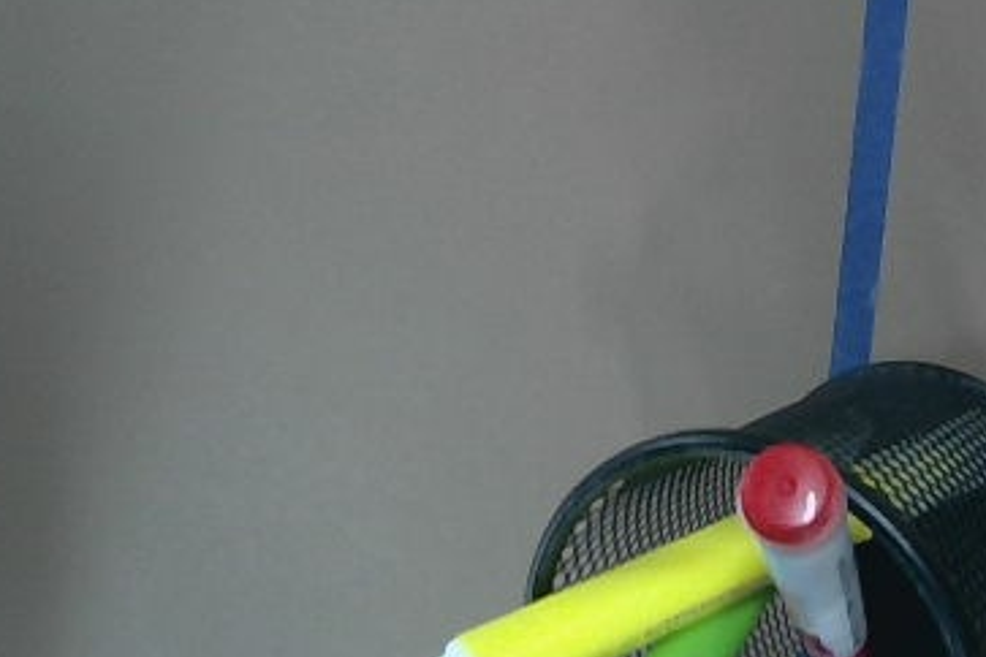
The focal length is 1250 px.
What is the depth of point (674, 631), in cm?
23.6
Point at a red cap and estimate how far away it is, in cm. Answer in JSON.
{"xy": [794, 490], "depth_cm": 19.6}
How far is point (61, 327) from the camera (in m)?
0.47
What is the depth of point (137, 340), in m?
0.44
